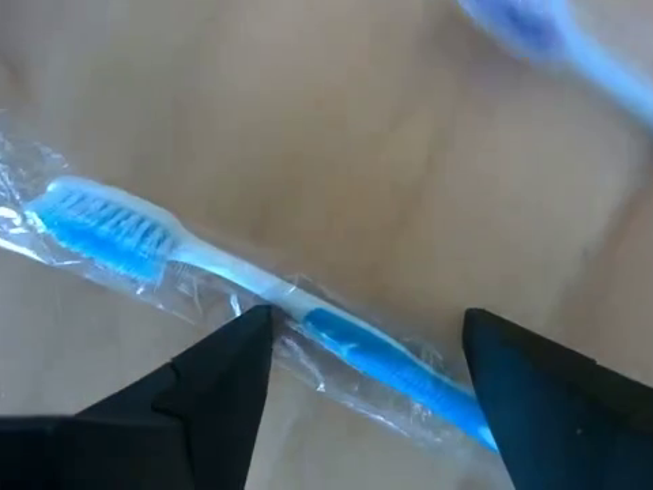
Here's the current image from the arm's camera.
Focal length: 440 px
the spot at pixel (104, 342) further than 2in from cam
Answer in JSON.
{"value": true}
what is distance of the spot at pixel (55, 83) to the camera
(Unit: inches) Answer in JSON.
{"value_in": 4.2}
how far between the spot at pixel (55, 83) and the spot at pixel (456, 372)
(Unit: inches) Answer in JSON.
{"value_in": 4.8}
What depth does the camera see the spot at pixel (456, 372) at (inches)? Answer in JSON.
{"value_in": 4.4}
